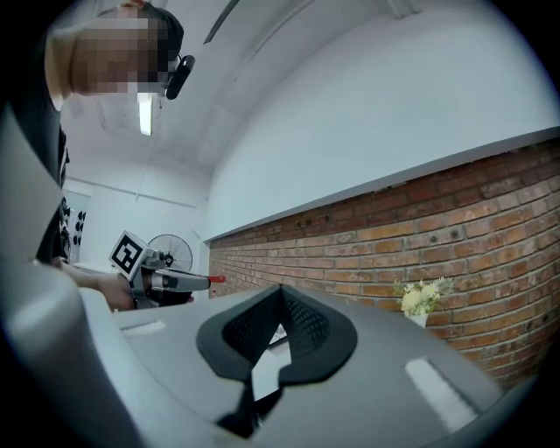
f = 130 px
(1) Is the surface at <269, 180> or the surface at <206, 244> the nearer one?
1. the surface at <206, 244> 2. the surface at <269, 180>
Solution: 2.
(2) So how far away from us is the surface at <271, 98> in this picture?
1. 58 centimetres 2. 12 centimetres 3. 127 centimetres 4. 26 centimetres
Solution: 3.
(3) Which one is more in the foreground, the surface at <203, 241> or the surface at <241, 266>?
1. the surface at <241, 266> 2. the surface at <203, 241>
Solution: 1.
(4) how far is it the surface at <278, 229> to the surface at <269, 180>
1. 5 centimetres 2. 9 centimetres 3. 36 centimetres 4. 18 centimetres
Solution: 3.
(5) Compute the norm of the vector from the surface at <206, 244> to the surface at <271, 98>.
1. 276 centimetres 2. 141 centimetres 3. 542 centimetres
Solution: 1.
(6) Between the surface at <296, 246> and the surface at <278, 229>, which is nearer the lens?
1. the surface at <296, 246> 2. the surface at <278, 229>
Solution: 1.
